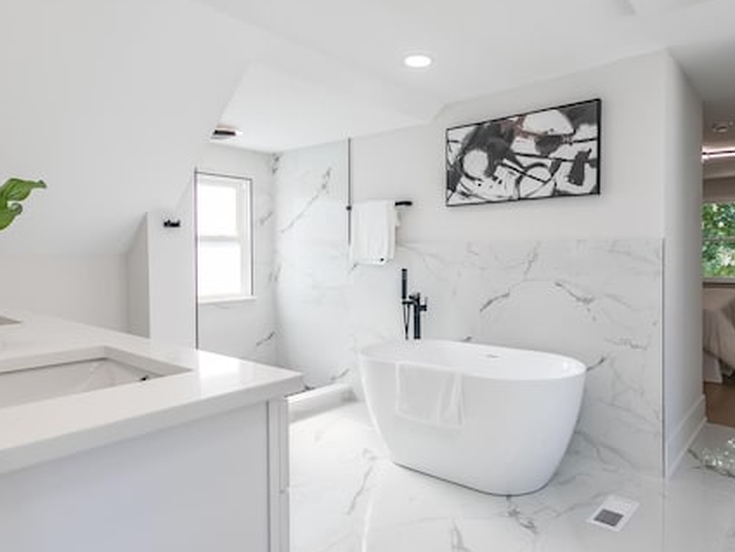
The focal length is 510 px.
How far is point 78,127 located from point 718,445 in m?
3.79

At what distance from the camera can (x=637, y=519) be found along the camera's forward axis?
2.13 meters

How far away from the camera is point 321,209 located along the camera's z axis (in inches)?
169

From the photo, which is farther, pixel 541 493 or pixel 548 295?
pixel 548 295

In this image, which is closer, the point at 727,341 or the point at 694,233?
the point at 694,233

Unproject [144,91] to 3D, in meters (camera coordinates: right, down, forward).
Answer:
(-1.00, -0.85, 2.48)

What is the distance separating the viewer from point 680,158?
2.68 metres

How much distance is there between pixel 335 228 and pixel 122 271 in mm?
1526

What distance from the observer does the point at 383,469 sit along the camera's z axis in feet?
9.11

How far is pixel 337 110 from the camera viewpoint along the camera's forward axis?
3304 mm

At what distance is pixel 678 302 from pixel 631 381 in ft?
1.84

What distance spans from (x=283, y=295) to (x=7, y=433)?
3952mm

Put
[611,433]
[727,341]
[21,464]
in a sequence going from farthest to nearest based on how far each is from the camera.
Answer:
[727,341], [611,433], [21,464]

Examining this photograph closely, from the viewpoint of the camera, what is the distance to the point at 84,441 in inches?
30.7

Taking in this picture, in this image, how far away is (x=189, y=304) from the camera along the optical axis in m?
3.42

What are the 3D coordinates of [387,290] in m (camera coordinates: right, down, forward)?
(0.17, 0.11, 3.83)

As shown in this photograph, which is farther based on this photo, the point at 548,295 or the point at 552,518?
the point at 548,295

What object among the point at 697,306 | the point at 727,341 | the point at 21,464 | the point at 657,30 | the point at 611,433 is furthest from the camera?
the point at 727,341

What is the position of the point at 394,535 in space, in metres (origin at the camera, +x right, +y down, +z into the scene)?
(0.12, 1.08, 2.15)

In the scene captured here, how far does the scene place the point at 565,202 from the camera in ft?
9.16

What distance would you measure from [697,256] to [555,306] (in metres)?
1.17

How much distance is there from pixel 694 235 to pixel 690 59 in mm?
1131

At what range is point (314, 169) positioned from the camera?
434cm
